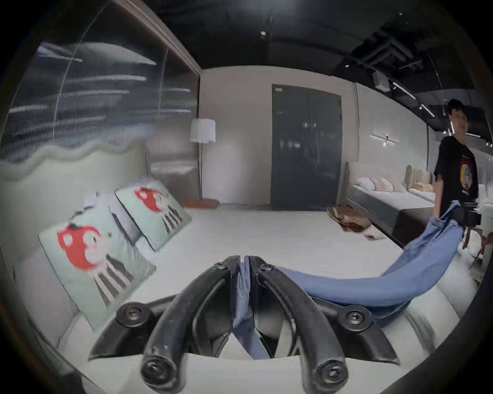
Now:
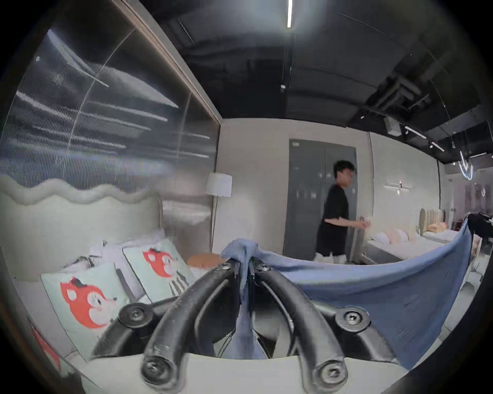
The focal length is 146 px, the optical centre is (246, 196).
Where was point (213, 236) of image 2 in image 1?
[202, 185]
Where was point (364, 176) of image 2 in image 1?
[349, 124]
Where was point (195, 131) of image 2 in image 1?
[175, 83]
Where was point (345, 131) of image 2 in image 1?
[330, 79]
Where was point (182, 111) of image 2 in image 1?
[161, 67]
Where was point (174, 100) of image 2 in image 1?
[151, 58]
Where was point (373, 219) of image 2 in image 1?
[358, 165]
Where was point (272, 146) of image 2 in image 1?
[254, 92]
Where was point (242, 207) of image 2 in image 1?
[227, 153]
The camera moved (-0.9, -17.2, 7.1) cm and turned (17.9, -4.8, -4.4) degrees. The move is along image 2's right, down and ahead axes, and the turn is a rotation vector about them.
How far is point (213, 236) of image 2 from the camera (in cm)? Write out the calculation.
Same point in image 1: (202, 185)
Lens distortion: small
Corrected for the turn = (202, 185) rotated by (-17.9, 4.8, 4.4) degrees = (214, 228)
Shift in y = 228 - 236 = -8 px, too small to triangulate
Estimated depth: about 267.4 cm
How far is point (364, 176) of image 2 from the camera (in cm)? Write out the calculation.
Same point in image 1: (349, 124)
Lens distortion: too large to triangulate
Estimated depth: about 233.3 cm
